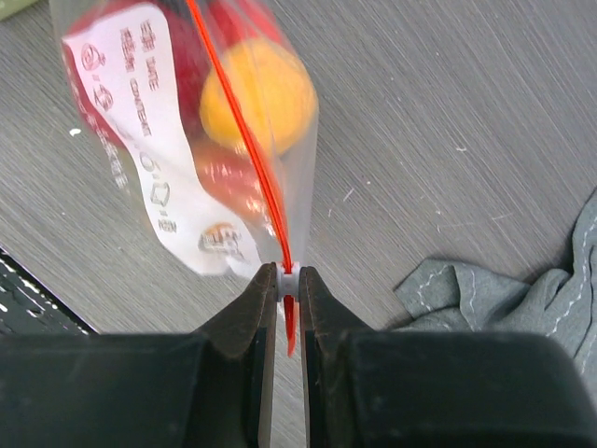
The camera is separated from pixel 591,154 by 16.9 in.
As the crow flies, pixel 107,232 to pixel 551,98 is 19.4 in.
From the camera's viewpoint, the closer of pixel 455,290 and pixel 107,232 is pixel 107,232.
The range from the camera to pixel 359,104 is 14.4 in.
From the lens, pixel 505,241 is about 16.4 in away.
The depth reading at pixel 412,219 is 15.4 in.
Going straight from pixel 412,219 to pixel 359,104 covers 5.2 in.
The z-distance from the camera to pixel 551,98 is 16.2 in.
